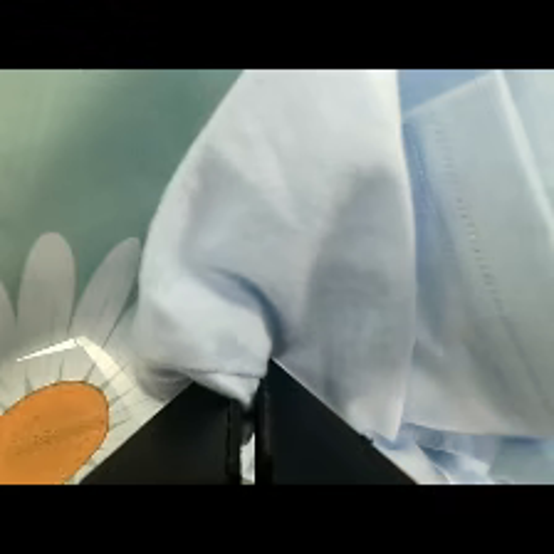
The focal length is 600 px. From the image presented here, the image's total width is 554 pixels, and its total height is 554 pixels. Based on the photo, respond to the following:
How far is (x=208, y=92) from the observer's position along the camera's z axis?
0.15m

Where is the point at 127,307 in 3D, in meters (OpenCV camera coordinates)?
(-0.035, 0.006, 0.160)

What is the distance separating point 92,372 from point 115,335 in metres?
0.01

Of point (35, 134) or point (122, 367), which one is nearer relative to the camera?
point (35, 134)

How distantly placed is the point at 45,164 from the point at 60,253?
2.2cm

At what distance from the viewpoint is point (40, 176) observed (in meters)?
0.13

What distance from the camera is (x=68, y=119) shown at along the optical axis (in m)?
0.13

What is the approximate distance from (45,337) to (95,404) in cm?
3.0

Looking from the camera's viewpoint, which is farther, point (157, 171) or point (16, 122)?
point (157, 171)

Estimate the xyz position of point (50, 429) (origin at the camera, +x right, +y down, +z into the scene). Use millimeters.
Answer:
(-55, 38, 159)

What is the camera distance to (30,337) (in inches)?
5.62

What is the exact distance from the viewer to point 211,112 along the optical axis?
0.15m

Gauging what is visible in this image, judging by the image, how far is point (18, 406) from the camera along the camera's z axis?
0.15 m

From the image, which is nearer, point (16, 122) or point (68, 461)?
point (16, 122)

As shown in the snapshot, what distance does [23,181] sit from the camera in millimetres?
125

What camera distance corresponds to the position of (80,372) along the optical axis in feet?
0.52

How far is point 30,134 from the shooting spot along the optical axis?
4.81 inches

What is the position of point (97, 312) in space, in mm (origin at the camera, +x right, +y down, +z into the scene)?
(-41, 7, 154)

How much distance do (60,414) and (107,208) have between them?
58 mm

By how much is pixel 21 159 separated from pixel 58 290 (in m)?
0.03
